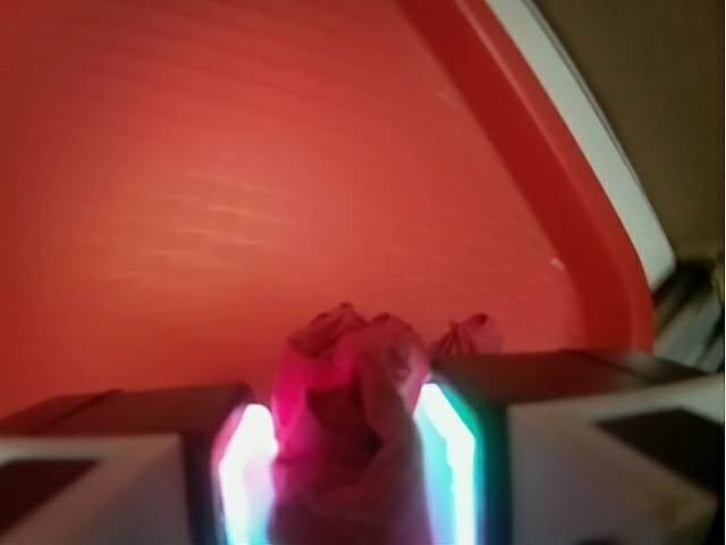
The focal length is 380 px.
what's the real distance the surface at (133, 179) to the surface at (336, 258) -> About 63 mm, straight-line.
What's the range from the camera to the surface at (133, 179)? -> Estimated at 103 mm.
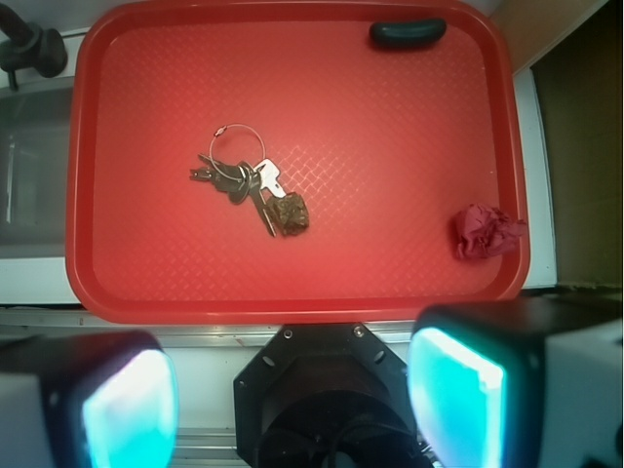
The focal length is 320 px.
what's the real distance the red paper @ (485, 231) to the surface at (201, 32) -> About 309 mm, straight-line.
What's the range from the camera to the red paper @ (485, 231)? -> Estimated at 256 mm.
